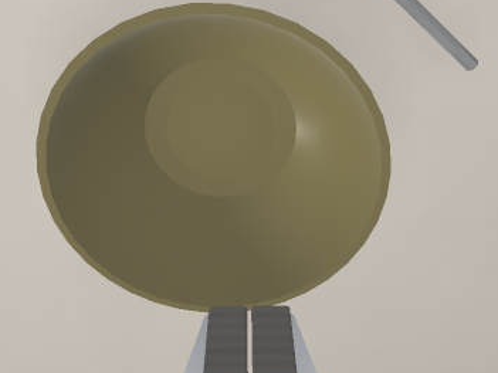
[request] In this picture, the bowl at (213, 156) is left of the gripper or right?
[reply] left
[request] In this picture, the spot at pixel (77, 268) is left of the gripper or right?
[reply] left
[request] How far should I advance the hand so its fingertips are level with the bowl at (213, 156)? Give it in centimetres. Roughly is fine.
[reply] 10
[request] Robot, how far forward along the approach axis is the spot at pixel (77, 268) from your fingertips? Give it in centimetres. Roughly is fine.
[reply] 11
